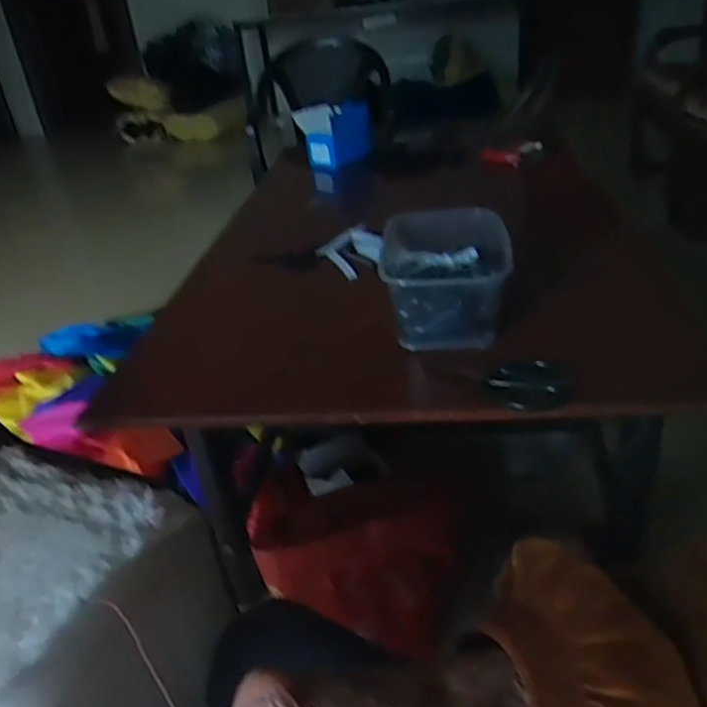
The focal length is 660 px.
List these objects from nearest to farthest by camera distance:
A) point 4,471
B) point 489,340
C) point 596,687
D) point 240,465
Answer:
point 596,687, point 4,471, point 489,340, point 240,465

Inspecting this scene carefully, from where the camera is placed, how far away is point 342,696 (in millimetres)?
245

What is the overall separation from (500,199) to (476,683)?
4.368 feet

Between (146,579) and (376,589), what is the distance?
1.717 feet

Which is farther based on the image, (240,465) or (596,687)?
(240,465)

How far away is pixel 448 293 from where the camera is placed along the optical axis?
724mm

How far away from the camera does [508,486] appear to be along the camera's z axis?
1.174 m

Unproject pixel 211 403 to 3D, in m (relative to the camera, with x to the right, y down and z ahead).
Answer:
(-0.207, 0.072, 0.961)

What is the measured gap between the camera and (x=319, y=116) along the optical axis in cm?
158.7

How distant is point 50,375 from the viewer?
52.22 inches

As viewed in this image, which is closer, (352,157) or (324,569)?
(324,569)

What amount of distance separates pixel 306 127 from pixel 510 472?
0.974m

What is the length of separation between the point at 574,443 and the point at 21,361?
1153mm

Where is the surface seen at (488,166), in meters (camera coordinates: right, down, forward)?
(0.311, -0.432, 1.513)

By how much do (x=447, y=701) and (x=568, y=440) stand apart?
88.0 cm

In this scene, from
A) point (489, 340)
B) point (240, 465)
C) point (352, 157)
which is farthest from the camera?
point (352, 157)

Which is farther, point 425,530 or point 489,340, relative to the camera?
point 425,530

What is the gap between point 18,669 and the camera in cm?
34.1

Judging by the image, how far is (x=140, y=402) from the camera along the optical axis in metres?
0.940

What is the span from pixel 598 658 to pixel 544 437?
858 millimetres

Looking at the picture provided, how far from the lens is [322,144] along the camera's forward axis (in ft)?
5.268

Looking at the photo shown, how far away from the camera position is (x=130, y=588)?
398 millimetres

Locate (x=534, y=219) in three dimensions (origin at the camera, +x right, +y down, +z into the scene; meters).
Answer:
(0.404, -0.298, 1.462)
